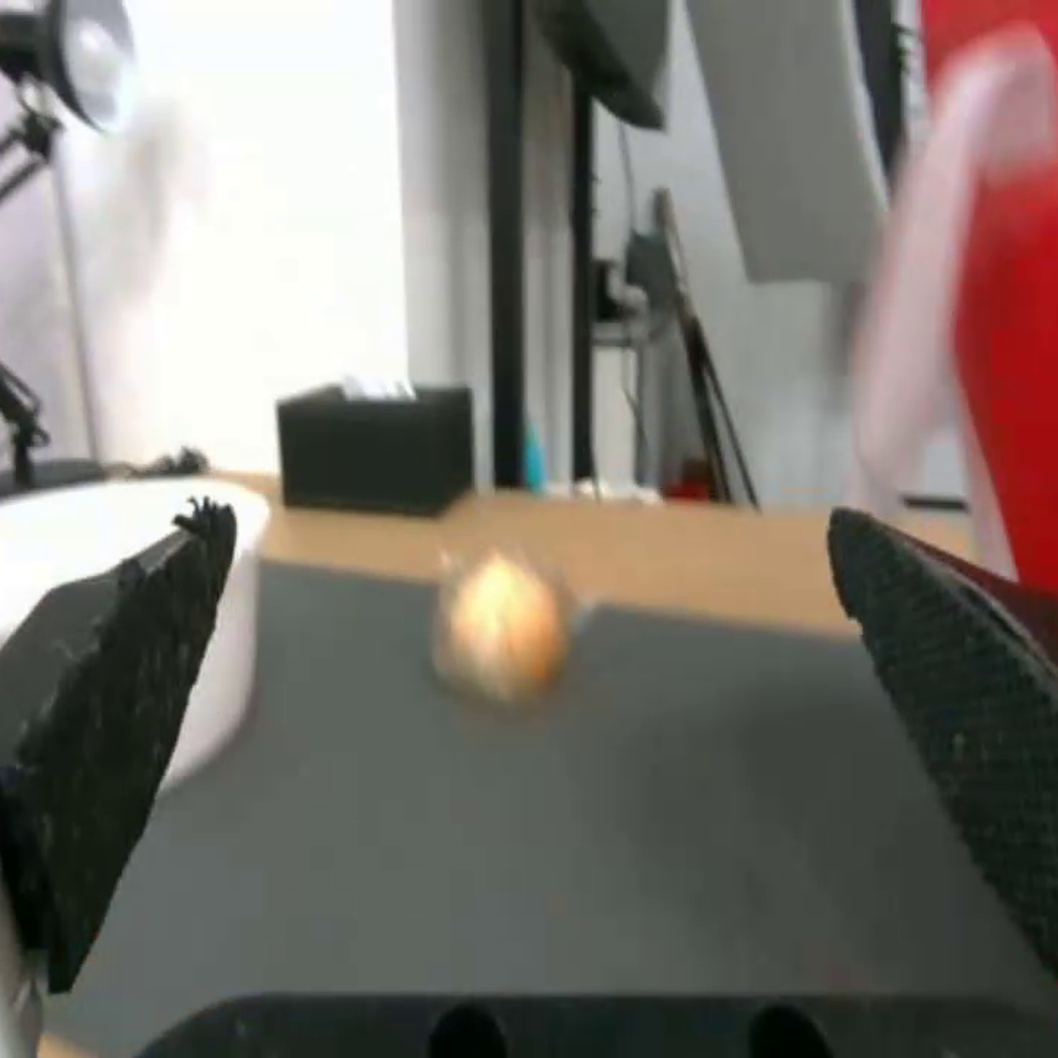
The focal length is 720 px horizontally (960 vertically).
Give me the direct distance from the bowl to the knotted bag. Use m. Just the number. 0.333
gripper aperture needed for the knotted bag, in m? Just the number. 0.090
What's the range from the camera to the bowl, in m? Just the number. 0.475
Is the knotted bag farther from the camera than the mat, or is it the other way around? knotted bag
